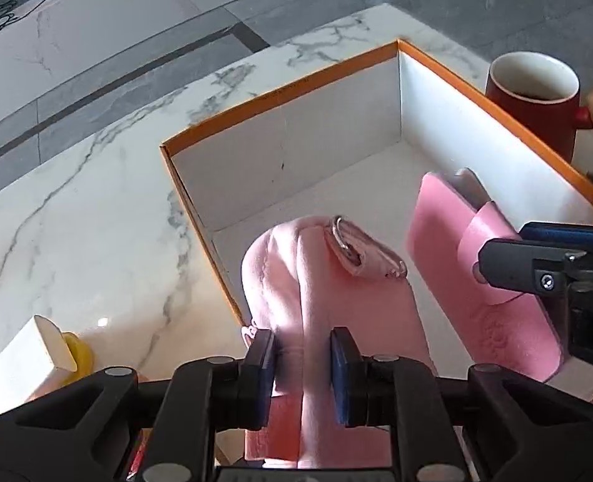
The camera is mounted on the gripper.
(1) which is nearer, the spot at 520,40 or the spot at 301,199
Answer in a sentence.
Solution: Of the spot at 520,40 and the spot at 301,199, the camera is closer to the spot at 301,199.
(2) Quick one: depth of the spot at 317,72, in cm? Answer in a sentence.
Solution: The distance from the camera to the spot at 317,72 is 34.9 cm.
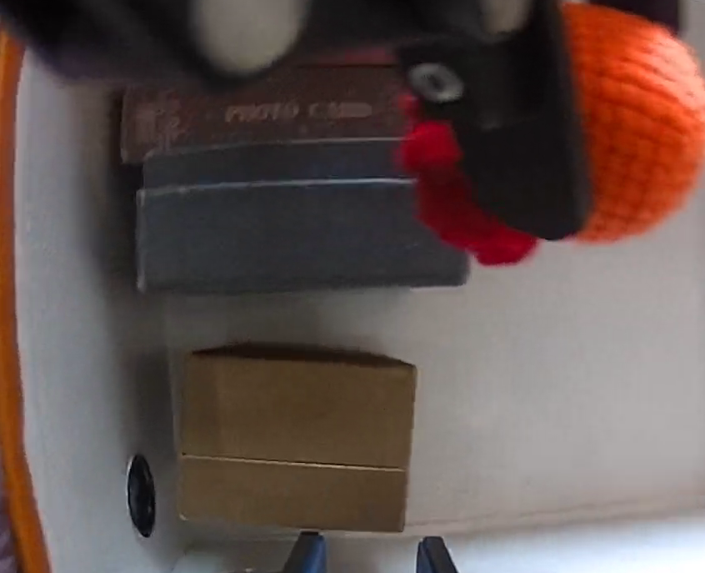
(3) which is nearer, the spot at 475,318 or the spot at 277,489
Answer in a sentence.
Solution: Of the spot at 475,318 and the spot at 277,489, the camera is closer to the spot at 277,489.
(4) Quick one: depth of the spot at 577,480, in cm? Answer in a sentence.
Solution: The distance from the camera to the spot at 577,480 is 21.2 cm.
